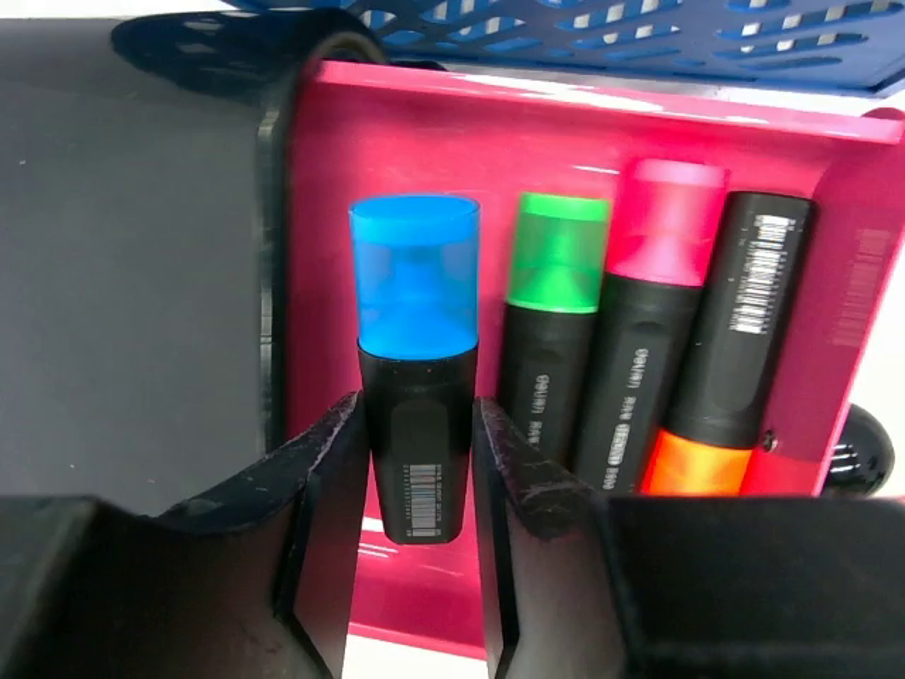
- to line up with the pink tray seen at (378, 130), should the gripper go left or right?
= left
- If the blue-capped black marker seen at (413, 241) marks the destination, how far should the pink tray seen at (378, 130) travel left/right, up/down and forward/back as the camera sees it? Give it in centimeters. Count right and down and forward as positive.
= (+1.3, +4.1, -5.5)
